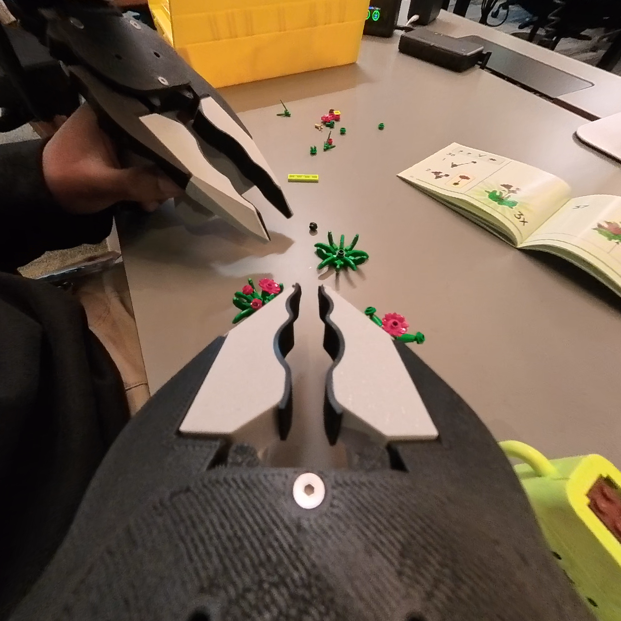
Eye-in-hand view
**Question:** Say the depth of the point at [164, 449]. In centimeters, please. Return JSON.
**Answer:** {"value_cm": 6.0}

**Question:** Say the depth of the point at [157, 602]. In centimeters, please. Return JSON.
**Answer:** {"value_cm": 3.8}

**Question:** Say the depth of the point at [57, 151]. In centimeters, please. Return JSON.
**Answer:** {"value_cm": 18.1}

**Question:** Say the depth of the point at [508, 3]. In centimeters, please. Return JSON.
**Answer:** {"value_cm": 214.6}

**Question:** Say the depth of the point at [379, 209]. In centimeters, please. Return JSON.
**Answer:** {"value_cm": 25.5}

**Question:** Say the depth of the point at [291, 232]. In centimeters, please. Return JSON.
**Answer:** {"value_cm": 23.8}

